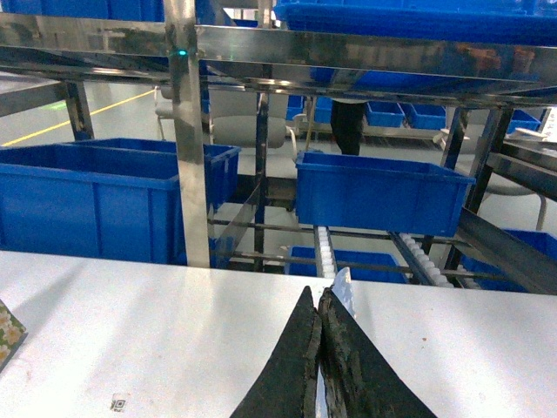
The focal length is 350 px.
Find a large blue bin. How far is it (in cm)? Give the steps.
Position in the image: (345, 191)
Endpoints: (297, 187), (462, 201)
Span in the image = sqrt((462 - 297)**2 + (201 - 187)**2) = 166 px
Real span ~ 44.4 cm
Distance = focal length * real span / span in the image = 350 * 44.4 / 166 = 93.6 cm
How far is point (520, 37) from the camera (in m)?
0.400
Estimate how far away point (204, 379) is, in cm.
39.2
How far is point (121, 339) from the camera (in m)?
0.435
